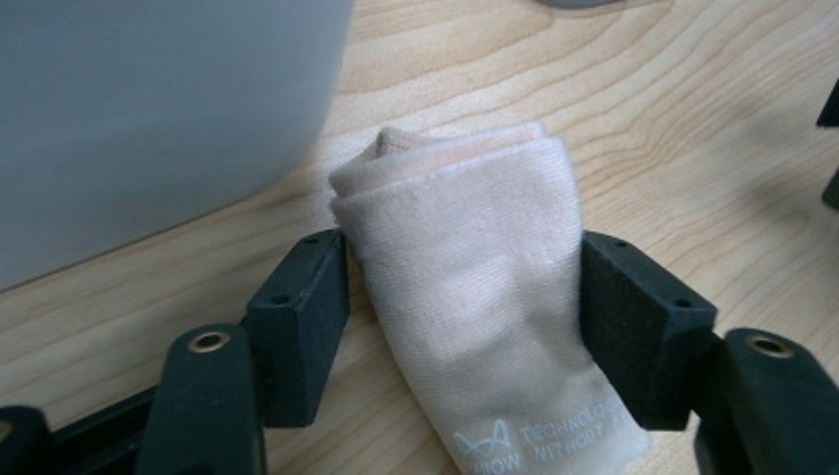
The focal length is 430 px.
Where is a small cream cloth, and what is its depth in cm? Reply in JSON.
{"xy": [456, 208], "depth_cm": 7.7}
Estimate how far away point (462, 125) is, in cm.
14.3
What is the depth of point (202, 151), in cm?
8.0
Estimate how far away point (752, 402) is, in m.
0.052
